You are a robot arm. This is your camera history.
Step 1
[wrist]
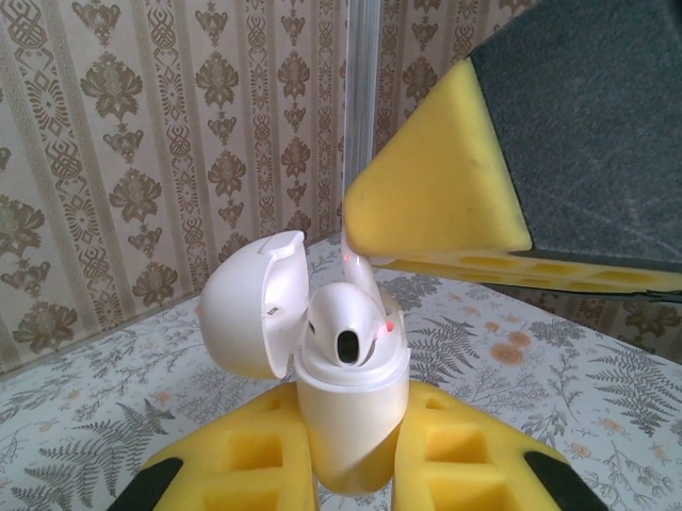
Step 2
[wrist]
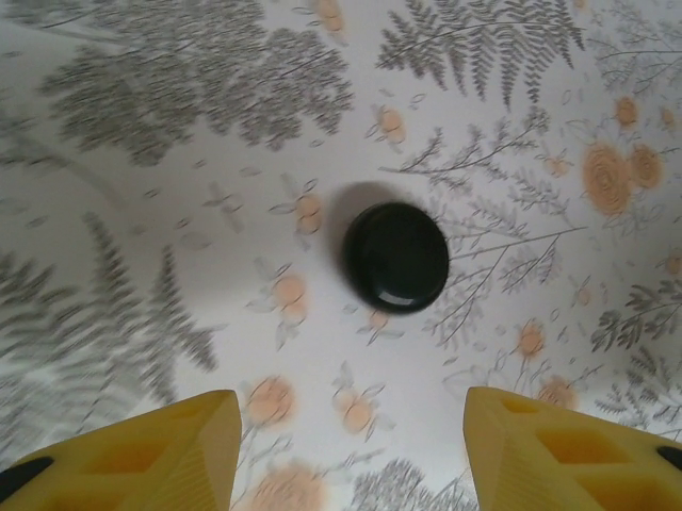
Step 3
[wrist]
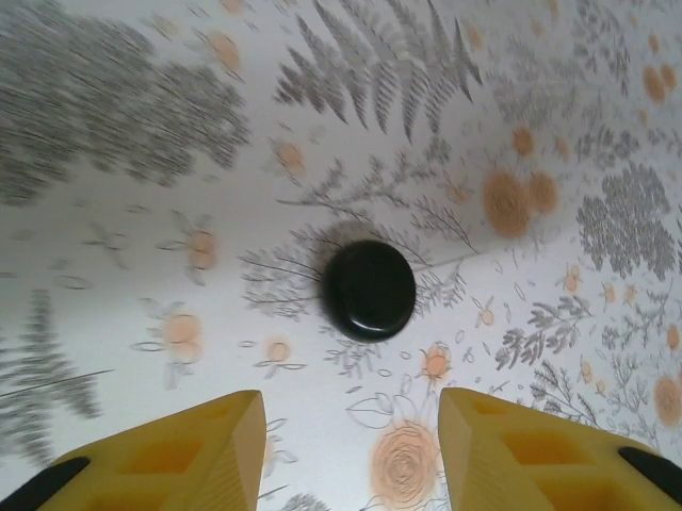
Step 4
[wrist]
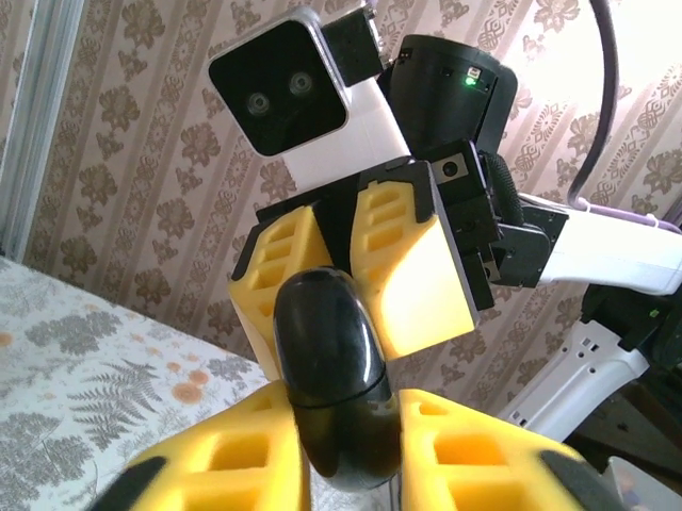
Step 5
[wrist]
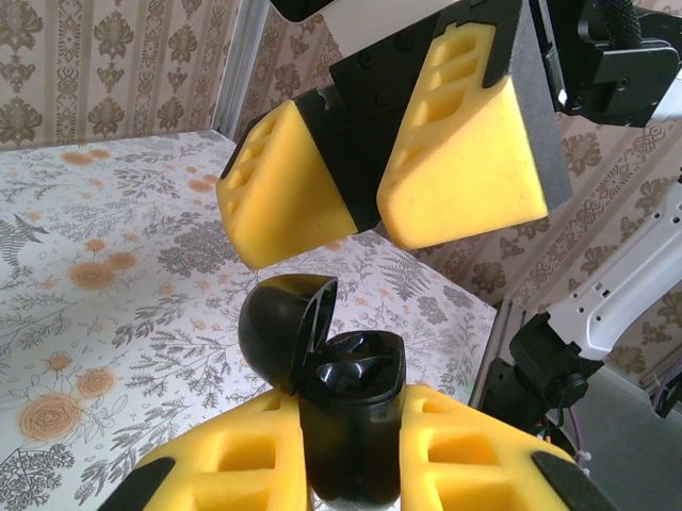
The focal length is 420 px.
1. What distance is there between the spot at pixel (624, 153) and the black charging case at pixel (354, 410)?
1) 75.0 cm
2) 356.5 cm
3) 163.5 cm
1)
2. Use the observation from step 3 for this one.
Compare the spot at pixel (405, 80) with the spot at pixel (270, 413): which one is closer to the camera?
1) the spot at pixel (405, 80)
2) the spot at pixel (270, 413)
2)
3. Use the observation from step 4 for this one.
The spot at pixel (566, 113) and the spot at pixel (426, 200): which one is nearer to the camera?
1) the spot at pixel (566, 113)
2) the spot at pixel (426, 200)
2)
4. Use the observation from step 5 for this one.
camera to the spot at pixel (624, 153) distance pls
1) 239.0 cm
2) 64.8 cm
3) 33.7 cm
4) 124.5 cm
2)
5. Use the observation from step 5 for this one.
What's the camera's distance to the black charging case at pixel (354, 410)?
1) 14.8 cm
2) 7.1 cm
2)
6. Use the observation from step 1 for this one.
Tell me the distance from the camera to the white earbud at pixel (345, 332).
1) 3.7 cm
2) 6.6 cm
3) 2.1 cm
2)
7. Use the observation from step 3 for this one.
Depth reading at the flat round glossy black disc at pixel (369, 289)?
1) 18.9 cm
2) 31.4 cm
1)
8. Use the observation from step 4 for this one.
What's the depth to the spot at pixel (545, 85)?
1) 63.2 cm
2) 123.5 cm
1)
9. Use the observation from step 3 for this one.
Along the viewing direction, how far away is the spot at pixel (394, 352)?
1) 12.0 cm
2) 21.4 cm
2)
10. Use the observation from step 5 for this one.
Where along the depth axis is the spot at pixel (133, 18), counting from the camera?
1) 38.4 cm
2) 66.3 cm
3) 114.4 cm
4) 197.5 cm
2)
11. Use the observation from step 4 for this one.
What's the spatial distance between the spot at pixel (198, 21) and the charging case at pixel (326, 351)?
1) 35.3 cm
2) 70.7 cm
2)
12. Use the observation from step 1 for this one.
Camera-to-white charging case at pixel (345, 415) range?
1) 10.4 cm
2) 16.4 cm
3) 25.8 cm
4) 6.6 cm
4)
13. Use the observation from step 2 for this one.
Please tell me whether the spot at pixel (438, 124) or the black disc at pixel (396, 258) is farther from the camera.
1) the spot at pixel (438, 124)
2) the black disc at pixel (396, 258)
1)
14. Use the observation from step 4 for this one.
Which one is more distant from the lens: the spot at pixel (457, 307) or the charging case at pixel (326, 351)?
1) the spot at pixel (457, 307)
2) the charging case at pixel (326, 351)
1)
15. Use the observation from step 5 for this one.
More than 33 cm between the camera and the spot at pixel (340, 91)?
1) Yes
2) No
2)
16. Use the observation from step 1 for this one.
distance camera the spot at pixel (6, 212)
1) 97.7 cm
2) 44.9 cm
2)
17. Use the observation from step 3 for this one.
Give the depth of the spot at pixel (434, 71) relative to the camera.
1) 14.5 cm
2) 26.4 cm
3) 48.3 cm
2)
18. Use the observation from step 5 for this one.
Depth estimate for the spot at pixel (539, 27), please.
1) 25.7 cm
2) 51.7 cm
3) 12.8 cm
3)
